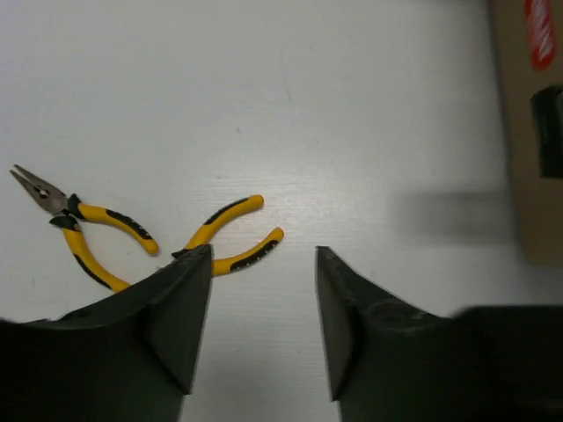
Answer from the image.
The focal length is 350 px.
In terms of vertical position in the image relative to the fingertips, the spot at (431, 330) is further down.
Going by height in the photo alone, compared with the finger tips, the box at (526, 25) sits higher.
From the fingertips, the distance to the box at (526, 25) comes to 0.347m.
